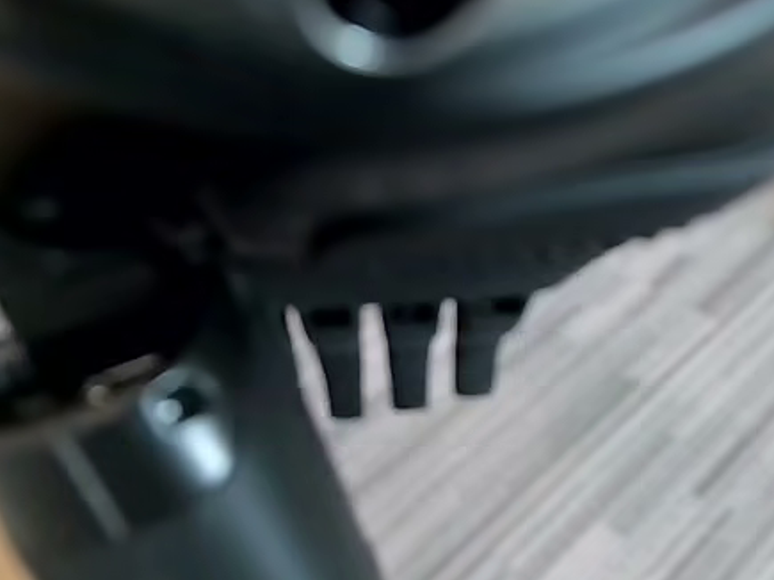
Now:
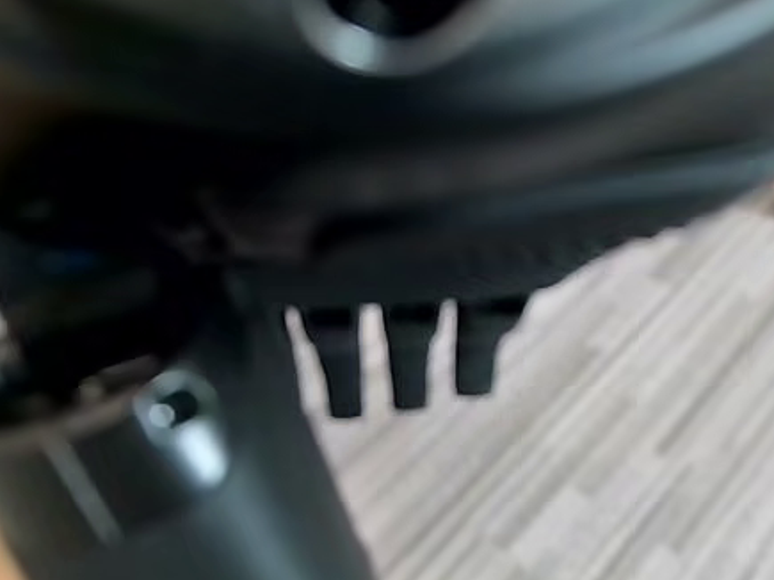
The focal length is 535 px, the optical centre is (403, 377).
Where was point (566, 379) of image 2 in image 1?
[601, 410]
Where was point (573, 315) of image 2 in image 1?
[612, 343]
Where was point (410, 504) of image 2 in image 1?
[432, 530]
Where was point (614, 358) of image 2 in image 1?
[653, 390]
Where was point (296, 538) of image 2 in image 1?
on the gripper
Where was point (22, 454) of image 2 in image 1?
on the gripper
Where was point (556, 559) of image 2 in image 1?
out of view
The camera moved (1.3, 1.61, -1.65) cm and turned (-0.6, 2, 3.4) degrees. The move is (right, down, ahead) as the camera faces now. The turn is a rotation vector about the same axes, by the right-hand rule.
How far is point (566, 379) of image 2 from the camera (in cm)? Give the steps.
Match in image 1: (601, 410)
Lens distortion: small
Without the rotation = (601, 410) rotated by (0.6, -2, -3.4) degrees = (581, 393)
Shift in x = 581 - 566 = 15 px
Pixels from centre = 581 - 403 = 178 px
Depth = (focal length · move right - pixels from centre · move ahead) / shift = (535 · 1.3 - 178 · (-1.65)) / 15 = (695.5 - (-293.7)) / 15 = 989.2 / 15 = 65.9 cm
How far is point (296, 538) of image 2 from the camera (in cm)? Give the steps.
Match in image 1: it moves with the camera, so can't triangulate
Estimated depth ≈ 6.4 cm
